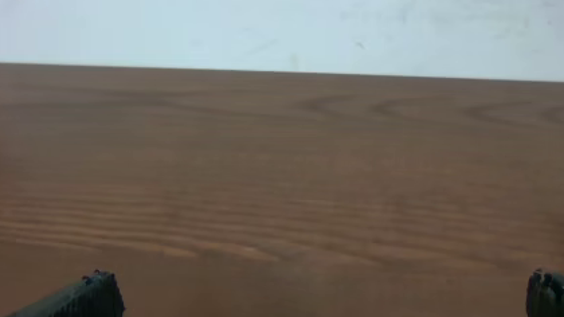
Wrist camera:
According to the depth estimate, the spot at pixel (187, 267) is thirty-two centimetres from the camera.
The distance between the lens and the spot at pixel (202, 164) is forty-three centimetres.
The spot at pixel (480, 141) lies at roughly forty-five centimetres from the camera.
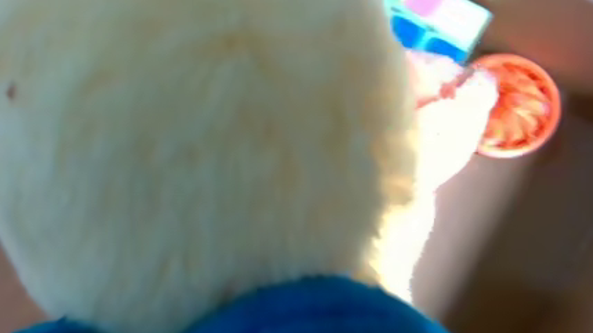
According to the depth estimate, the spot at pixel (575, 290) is twenty-five centimetres from the camera.
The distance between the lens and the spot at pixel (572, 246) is twenty-five centimetres.
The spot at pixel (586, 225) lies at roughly twenty-five centimetres from the camera.
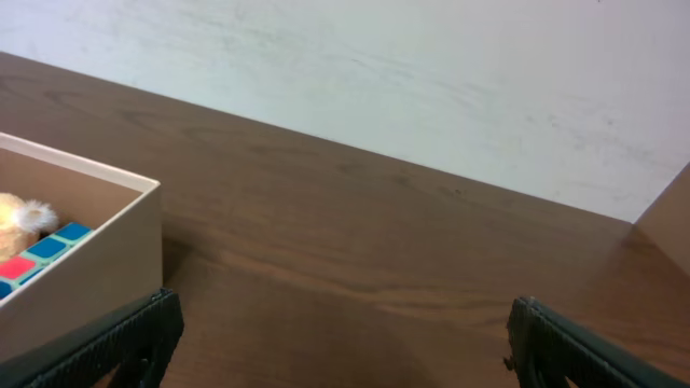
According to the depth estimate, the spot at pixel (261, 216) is thirty-nine centimetres from the camera.
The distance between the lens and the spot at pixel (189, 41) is fifty-five centimetres.
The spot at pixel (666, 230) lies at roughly fifty-nine centimetres from the camera.
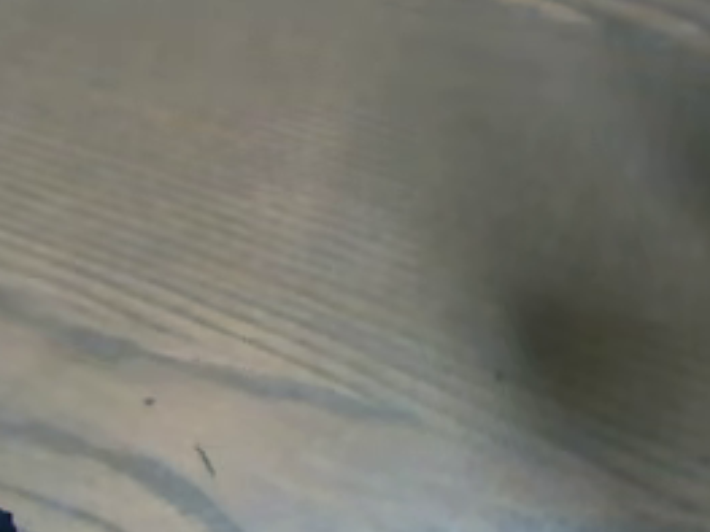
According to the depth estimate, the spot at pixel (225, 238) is thirty-seven centimetres from the camera.
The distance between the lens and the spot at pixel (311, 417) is thirty-four centimetres.
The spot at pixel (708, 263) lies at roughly thirty-two centimetres from the camera.
